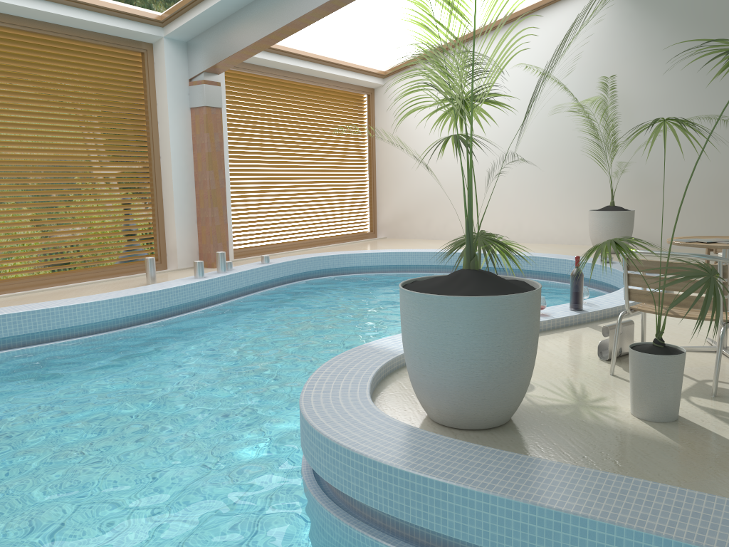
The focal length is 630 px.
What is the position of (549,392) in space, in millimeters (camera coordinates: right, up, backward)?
(992, -634, -3377)

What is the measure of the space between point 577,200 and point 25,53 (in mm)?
8390

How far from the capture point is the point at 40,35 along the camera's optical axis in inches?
290

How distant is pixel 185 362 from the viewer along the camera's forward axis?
16.5ft

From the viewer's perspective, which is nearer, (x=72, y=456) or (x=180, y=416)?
(x=72, y=456)

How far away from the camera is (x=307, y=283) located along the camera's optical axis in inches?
353

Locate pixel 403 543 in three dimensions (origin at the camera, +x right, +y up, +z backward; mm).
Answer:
(149, -1038, -2432)

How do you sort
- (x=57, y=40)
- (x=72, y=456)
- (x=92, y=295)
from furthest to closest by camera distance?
(x=57, y=40) > (x=92, y=295) > (x=72, y=456)

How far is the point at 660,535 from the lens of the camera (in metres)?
1.87

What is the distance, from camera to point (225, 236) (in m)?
8.90

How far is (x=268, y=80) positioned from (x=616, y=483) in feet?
31.2

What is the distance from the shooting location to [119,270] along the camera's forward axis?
812 centimetres

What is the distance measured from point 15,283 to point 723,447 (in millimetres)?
6998

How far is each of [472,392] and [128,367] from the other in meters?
3.17

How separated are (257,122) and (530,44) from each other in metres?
4.87

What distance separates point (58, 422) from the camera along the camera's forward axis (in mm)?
3800

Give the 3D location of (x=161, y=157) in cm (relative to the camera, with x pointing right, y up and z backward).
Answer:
(-275, 156, -853)

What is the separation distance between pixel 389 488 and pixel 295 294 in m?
5.77

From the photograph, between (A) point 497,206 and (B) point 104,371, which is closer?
(B) point 104,371

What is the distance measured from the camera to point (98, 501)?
283 cm

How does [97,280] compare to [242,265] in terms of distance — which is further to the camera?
[242,265]

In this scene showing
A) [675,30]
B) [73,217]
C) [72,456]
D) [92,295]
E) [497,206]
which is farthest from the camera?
[73,217]

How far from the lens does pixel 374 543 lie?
96.5 inches
